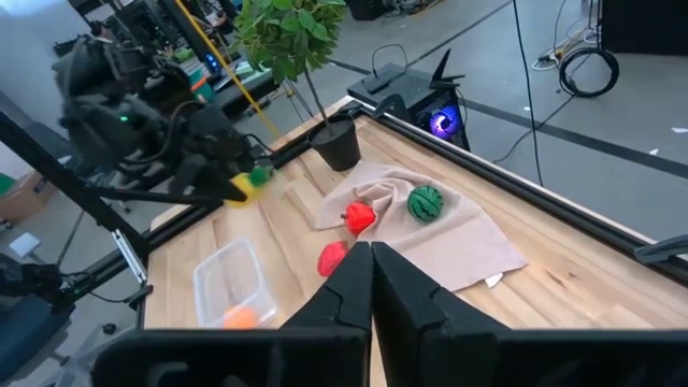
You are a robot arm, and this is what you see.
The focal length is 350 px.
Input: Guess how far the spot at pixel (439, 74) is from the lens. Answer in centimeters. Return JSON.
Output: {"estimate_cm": 131.7}
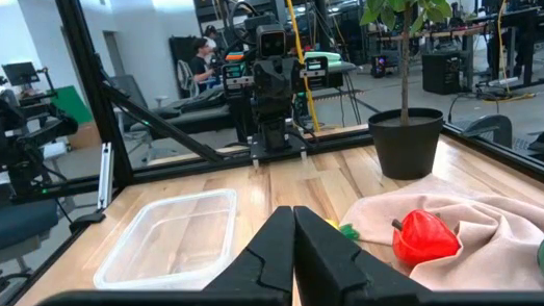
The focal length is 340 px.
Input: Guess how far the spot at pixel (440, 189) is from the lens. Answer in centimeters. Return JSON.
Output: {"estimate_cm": 49.6}
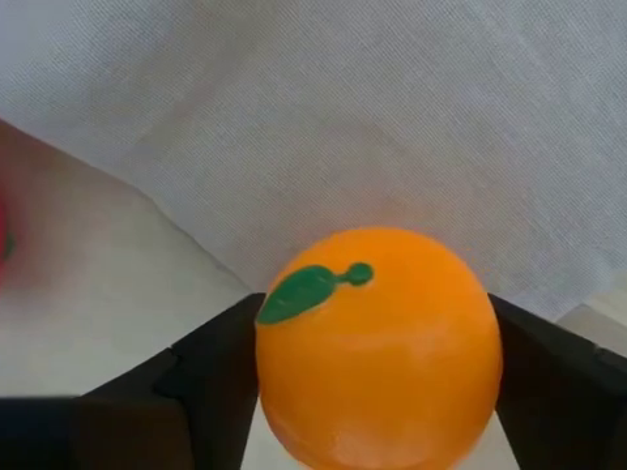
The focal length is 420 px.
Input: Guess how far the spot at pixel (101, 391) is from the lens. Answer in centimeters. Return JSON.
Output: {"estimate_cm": 6.2}
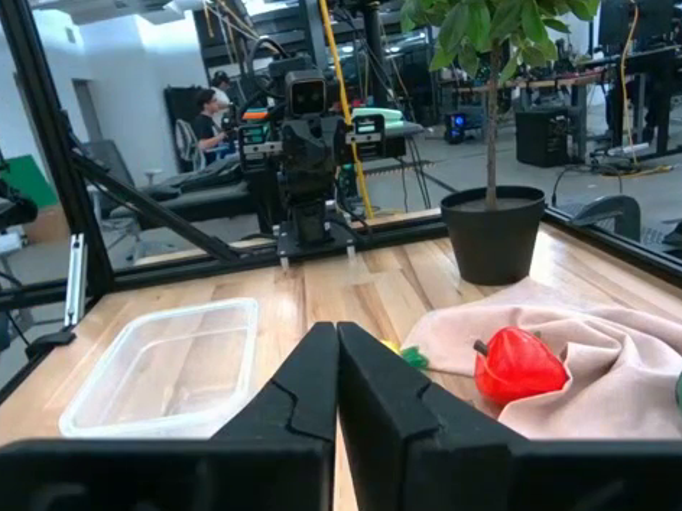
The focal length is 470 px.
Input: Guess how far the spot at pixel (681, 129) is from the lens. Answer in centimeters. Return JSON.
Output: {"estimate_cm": 498.0}
